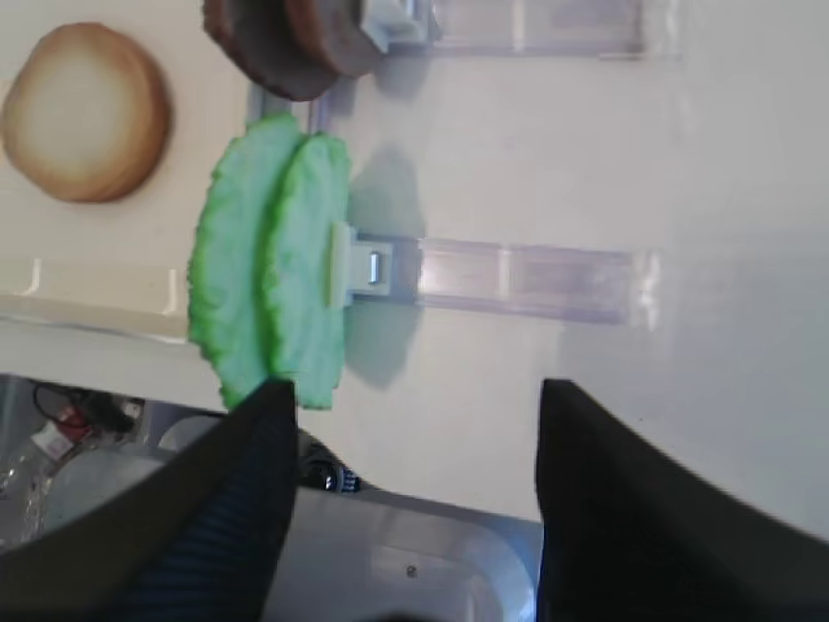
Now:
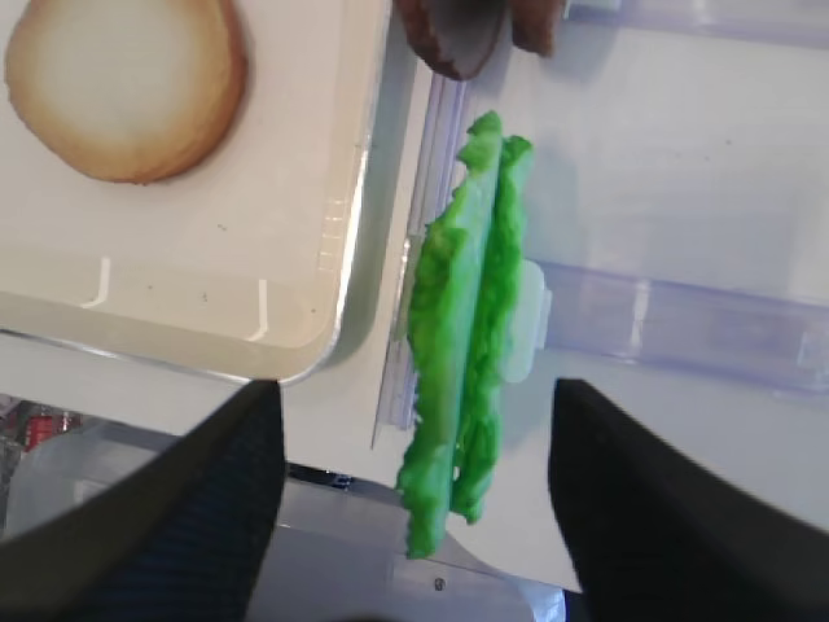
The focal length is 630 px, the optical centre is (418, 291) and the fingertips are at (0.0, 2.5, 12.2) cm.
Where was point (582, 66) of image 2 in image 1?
[409, 88]
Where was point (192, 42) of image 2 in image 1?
[126, 95]
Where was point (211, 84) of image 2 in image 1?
[138, 124]
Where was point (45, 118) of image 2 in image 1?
[29, 158]
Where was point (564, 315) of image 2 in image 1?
[408, 275]
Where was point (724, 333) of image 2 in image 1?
[530, 279]
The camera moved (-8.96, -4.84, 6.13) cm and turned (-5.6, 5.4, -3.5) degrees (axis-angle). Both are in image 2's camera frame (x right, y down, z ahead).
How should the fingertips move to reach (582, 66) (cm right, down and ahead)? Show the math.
Match in image 1: (409, 88)
Lens distortion: small
Corrected for the turn = (409, 88) rotated by (5.6, -5.4, 3.5) degrees = (363, 14)
Disparity in x = 363 - 582 = -219 px
Pixels from centre = 363 - 418 = -55 px
Depth = (focal length * move right - pixels from centre * move ahead) / disparity = (630 * (-8.96) - (-55) * 6.13) / (-219) = (-5644.8 - (-337.15)) / (-219) = -5307.65 / (-219) = 24.2 cm
Right of the camera ≈ 6.2 cm
Down from the camera ≈ -8.5 cm
From the fingertips = (right, down, depth) - fingertips = (6.2, -8.5, 24.2) - (0.0, 2.5, 12.2) = (6.2, -11.0, 12.0) cm
Between the fingers? no
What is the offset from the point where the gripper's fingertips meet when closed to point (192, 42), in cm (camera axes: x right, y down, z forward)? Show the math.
Match in image 1: (126, 95)
Lens distortion: small
Corrected for the turn = (126, 95) rotated by (5.6, -5.4, 3.5) degrees = (53, -8)
Disparity in x = 53 - 192 = -139 px
Pixels from centre = 53 - 418 = -365 px
Depth = (focal length * move right - pixels from centre * move ahead) / disparity = (630 * (-8.96) - (-365) * 6.13) / (-139) = (-5644.8 - (-2237.45)) / (-139) = -3407.35 / (-139) = 24.5 cm
Right of the camera = (x - centre x) * depth / focal length = (192 - 418) * 24.5 / 630 = -8.8 cm
Down from the camera = (y - centre y) * depth / focal length = (42 - 291) * 24.5 / 630 = -9.7 cm
From the fingertips = (right, down, depth) - fingertips = (-8.8, -9.7, 24.5) - (0.0, 2.5, 12.2) = (-8.8, -12.2, 12.3) cm
Between the fingers? no
